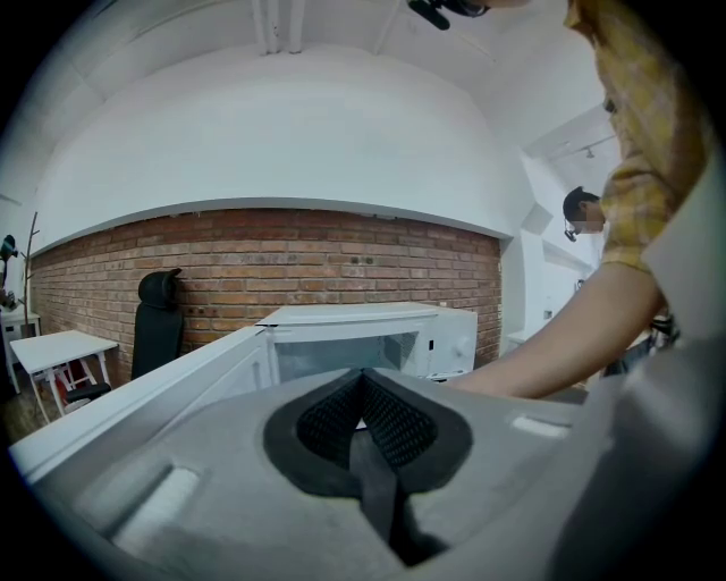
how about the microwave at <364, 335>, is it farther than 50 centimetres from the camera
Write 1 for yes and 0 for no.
0
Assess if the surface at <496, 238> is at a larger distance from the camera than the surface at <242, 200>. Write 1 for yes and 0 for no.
1
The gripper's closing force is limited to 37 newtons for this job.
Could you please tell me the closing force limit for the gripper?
The gripper's closing force limit is 37 newtons.
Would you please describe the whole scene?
The view shows a bright room with white upper walls and a red brick section, with a white microwave in front of the gripper. A person in a yellow checked shirt reaches in from the right, and another person with dark hair is further back. A white table and a black office chair stand on the left.
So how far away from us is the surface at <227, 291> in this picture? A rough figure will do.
65 centimetres.
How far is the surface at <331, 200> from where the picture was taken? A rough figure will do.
65 centimetres.
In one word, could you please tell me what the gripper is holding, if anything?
Nothing
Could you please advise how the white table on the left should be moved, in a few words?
Lift it gently, avoid dragging.
